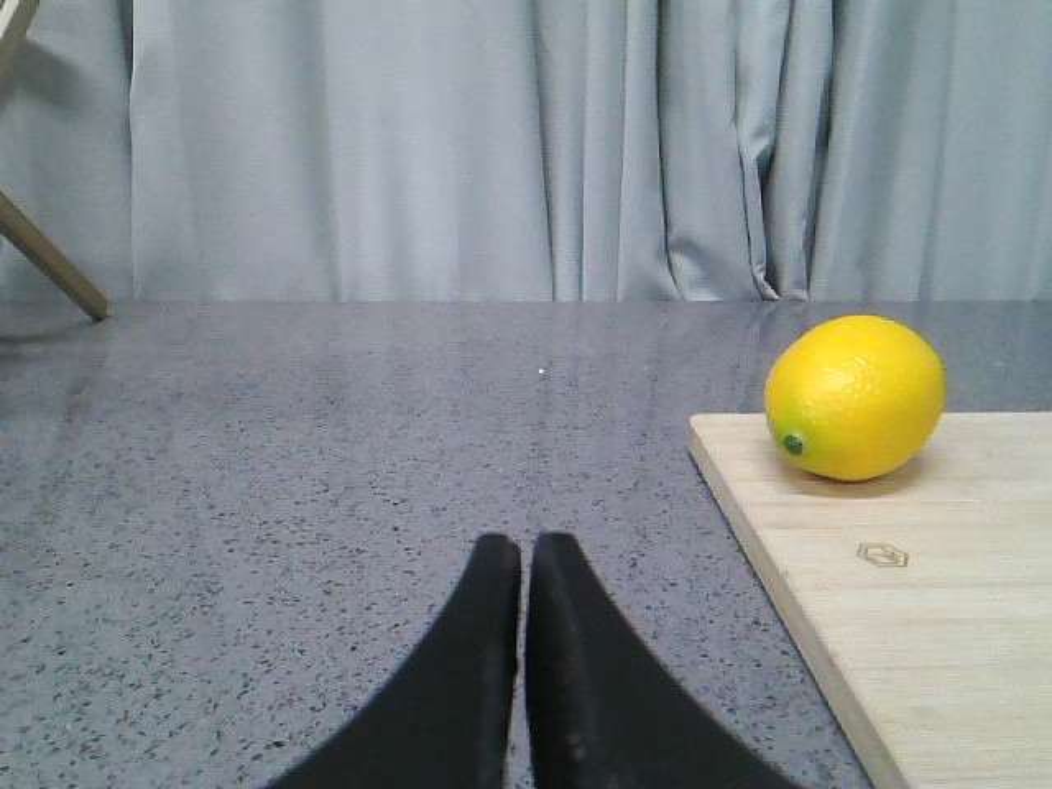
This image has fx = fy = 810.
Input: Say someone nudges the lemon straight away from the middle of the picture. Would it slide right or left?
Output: Right.
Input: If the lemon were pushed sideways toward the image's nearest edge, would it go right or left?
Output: Right.
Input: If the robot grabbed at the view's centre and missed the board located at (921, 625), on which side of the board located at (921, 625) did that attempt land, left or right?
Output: Left.
